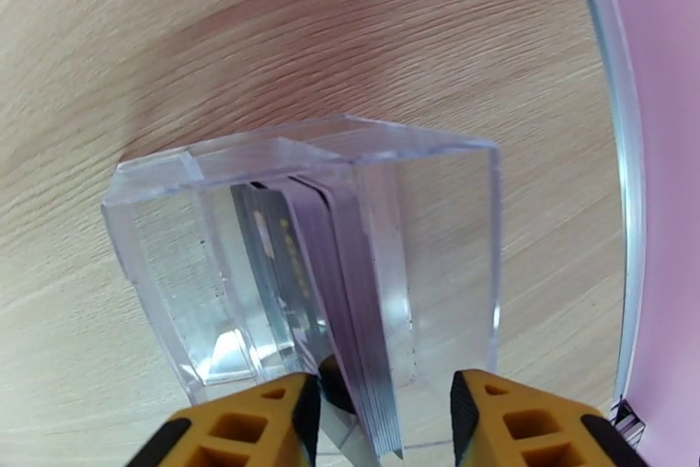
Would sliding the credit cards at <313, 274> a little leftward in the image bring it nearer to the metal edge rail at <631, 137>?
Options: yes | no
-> no
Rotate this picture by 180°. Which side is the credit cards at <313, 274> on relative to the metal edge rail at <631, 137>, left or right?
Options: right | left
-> right
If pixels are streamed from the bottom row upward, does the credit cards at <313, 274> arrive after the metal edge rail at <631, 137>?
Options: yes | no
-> no
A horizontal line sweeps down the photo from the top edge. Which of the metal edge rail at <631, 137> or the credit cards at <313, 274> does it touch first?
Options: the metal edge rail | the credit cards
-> the metal edge rail
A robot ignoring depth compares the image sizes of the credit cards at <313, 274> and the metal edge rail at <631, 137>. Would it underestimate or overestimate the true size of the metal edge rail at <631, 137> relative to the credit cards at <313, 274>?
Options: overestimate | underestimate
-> underestimate
